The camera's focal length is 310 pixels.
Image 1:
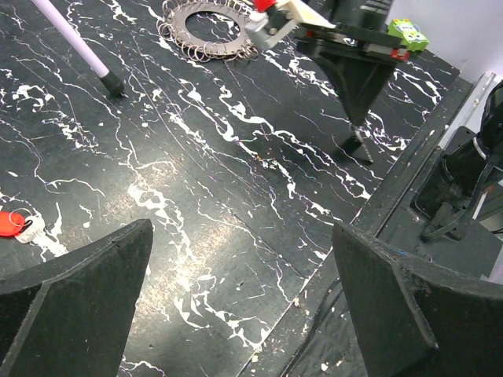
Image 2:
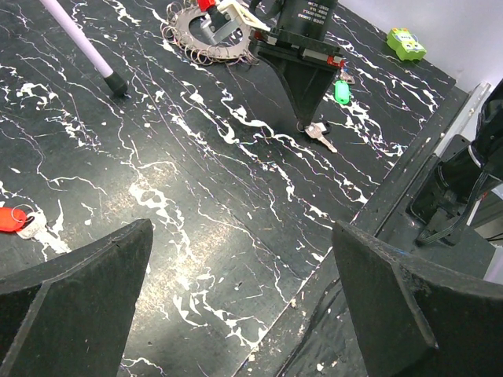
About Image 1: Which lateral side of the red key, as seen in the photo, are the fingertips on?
right

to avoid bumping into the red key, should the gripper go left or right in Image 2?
right

